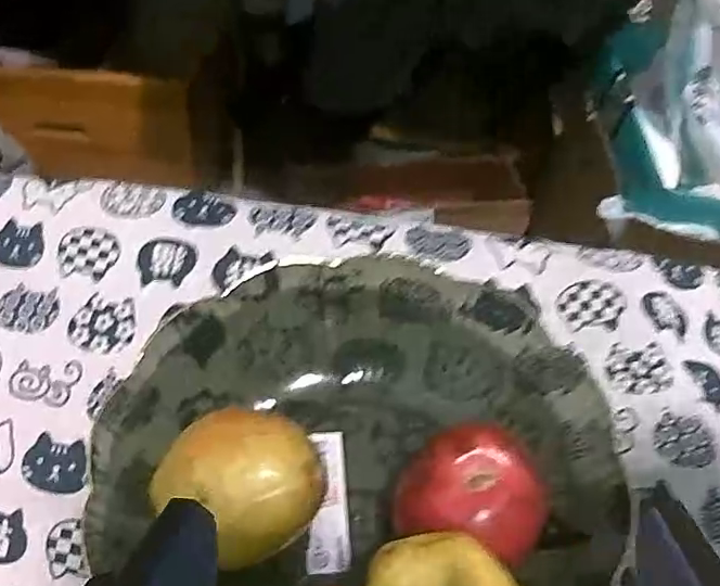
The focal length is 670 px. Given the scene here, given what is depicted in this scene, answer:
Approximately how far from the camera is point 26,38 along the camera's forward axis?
81.3 centimetres

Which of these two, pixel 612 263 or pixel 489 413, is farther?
pixel 612 263

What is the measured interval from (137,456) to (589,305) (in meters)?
0.269

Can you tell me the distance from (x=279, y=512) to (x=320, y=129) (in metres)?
0.634

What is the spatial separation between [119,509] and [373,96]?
422 millimetres

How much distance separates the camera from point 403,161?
0.838m

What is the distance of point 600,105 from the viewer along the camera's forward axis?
61.5cm

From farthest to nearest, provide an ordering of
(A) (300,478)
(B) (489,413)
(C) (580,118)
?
1. (C) (580,118)
2. (B) (489,413)
3. (A) (300,478)

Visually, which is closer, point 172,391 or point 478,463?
point 478,463

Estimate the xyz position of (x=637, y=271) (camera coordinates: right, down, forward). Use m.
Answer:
(0.174, -0.015, 0.395)

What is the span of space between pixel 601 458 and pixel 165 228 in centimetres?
28.2

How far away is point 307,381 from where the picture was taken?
36.1cm

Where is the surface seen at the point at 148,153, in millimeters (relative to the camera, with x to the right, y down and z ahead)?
(-278, -182, 827)

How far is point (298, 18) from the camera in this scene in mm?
561

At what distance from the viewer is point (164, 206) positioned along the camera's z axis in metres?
0.406

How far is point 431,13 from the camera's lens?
0.549 meters

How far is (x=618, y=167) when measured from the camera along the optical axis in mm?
572

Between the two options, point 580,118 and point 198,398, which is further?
point 580,118

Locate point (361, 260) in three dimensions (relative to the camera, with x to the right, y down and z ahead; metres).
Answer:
(0.001, -0.017, 0.364)

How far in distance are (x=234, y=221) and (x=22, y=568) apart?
9.24 inches

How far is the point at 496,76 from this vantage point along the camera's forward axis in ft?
2.230

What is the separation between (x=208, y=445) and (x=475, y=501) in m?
0.114

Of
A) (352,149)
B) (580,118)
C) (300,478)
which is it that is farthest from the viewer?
(352,149)
